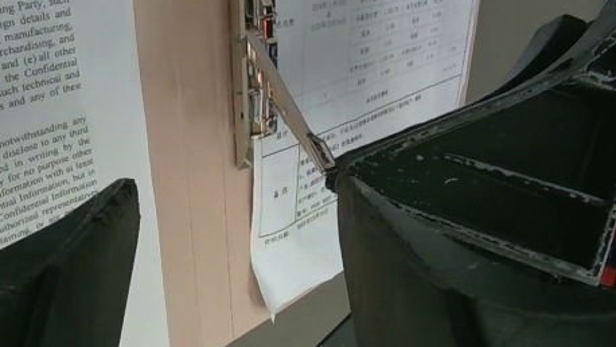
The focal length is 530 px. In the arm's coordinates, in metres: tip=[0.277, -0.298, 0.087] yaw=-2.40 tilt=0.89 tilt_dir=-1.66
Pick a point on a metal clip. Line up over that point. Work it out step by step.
Metal clip: pixel (260, 94)
Spot straight below the gripper: (113, 130)
Error right in the picture ≈ 0.072 m
Error up in the picture ≈ 0.002 m
Picture right, in the arm's axes = (cos(yaw), sin(yaw)) = (cos(-2.40), sin(-2.40)) = (-0.737, -0.675)
Picture up, in the arm's axes = (-sin(yaw), cos(yaw)) = (0.675, -0.737)
Move = error right × picture right + error up × picture up = 0.072 × (-0.737, -0.675) + 0.002 × (0.675, -0.737) = (-0.052, -0.050) m
New position = tip + move = (0.277, -0.298) + (-0.052, -0.050) = (0.225, -0.348) m
Length of the move = √((-0.052)² + (-0.050)²) = 0.072 m
Lined up already (within 0.02 m)? 0.072 ≥ 0.02, so no
